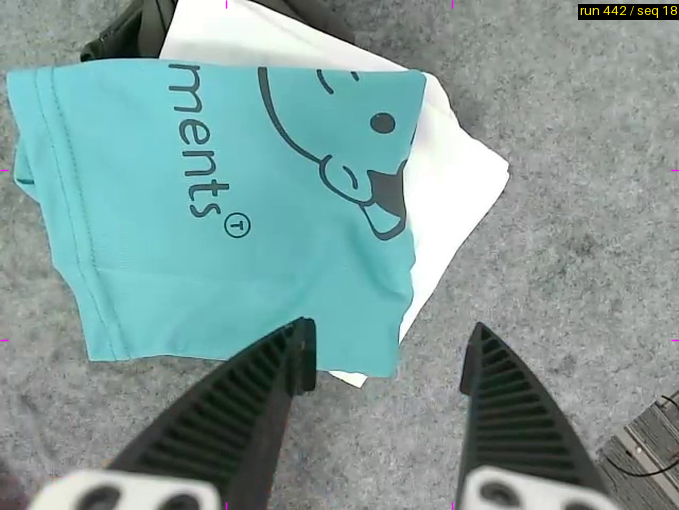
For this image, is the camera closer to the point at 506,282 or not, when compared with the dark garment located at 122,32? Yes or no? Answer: no
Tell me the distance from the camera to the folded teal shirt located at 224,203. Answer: roughly 213 millimetres
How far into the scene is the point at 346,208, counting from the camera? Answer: roughly 215 millimetres
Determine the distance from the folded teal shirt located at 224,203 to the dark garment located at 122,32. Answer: roughly 95 millimetres
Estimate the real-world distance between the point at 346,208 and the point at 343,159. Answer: roughly 23 millimetres
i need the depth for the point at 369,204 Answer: roughly 207 millimetres
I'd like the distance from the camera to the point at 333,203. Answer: roughly 214 millimetres
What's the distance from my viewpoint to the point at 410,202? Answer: roughly 216 millimetres
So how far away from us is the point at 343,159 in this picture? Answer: roughly 202 millimetres
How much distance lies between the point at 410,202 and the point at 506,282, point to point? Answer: roughly 91 millimetres
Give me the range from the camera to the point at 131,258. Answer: roughly 214 millimetres
